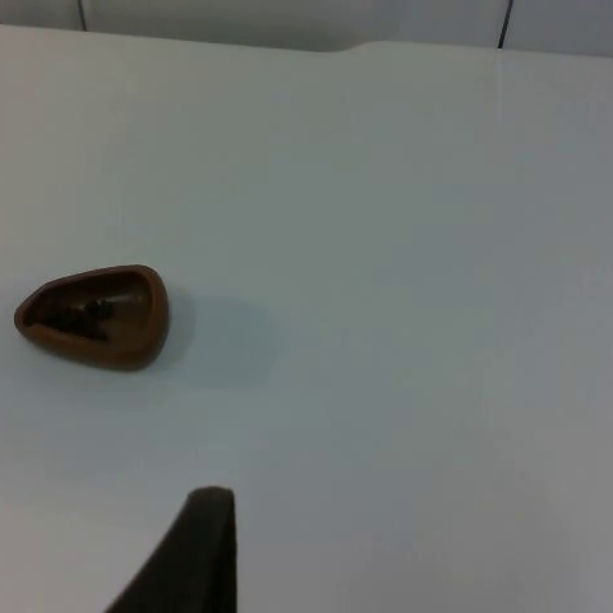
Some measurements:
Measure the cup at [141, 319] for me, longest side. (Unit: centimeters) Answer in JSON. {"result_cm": 9.7}
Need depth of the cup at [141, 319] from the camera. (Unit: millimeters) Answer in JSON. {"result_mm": 501}
